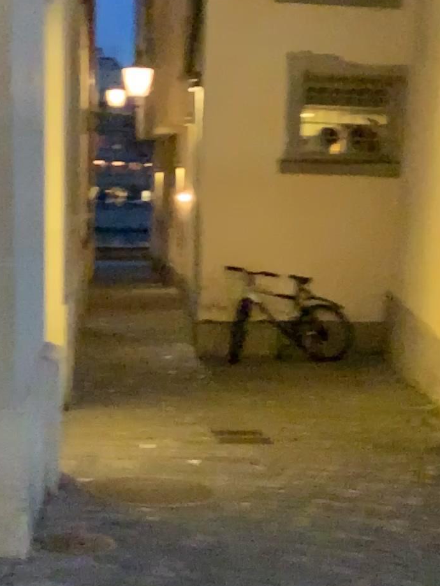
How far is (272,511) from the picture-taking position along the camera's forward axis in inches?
182

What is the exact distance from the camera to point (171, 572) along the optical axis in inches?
145

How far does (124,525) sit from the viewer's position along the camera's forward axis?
4.24 metres

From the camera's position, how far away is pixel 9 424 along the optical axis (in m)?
3.63
